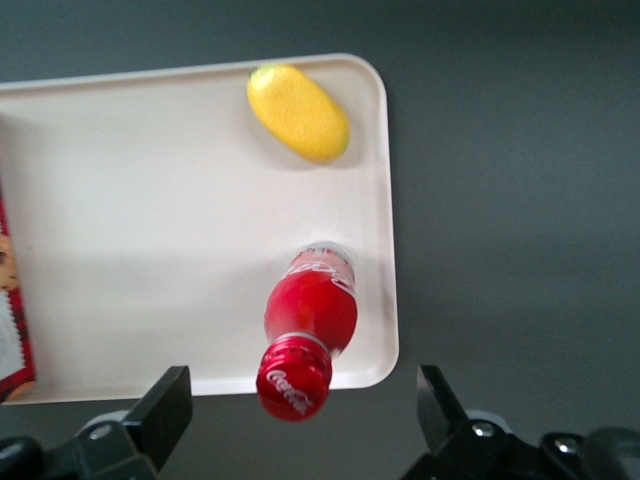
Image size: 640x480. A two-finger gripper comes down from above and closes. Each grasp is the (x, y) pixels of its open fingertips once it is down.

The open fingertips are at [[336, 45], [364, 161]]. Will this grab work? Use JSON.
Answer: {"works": false, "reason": "slips"}

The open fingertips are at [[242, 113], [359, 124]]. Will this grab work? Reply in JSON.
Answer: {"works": true}

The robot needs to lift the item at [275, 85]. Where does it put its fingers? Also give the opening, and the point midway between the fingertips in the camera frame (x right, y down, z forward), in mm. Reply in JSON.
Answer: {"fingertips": [[271, 152], [330, 82]], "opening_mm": 68, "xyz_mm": [-18, -92, 288]}

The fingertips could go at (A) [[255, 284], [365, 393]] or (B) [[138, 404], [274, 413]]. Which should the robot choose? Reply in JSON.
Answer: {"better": "A", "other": "misses"}

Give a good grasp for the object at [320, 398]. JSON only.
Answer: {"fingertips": [[242, 344], [353, 364]]}

